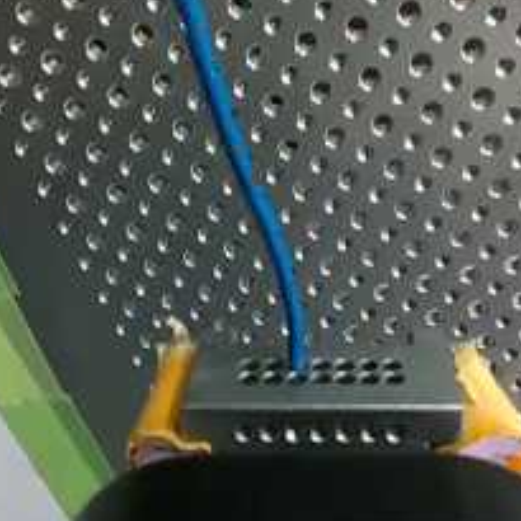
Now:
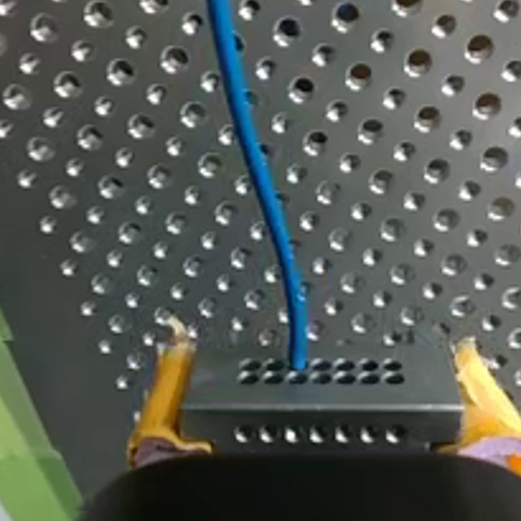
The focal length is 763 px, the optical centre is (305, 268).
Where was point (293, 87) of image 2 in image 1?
[250, 55]
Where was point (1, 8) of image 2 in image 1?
out of view
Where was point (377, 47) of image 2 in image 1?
[322, 14]
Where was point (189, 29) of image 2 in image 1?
[154, 6]
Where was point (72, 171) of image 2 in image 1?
[61, 139]
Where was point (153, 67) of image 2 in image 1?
[125, 42]
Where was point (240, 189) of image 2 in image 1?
[210, 149]
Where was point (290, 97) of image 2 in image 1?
[249, 64]
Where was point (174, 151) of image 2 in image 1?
[149, 117]
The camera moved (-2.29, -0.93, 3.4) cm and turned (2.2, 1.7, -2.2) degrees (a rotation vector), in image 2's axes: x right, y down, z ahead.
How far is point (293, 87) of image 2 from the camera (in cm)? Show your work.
In image 1: (250, 55)
Lens distortion: small
Corrected for the turn = (250, 55) rotated by (-2.2, -1.7, 2.2) degrees = (235, 83)
Shift in x = 235 - 293 = -58 px
Pixels from centre = 235 - 305 = -70 px
Depth = (focal length · move right - pixels from centre · move ahead) / shift = (763 · (-2.29) - (-70) · 3.4) / (-58) = (-1747.27 - (-238)) / (-58) = -1509.27 / (-58) = 26.0 cm
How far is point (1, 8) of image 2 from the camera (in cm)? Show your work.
In image 1: out of view, so can't triangulate
Depth ≈ 25.9 cm
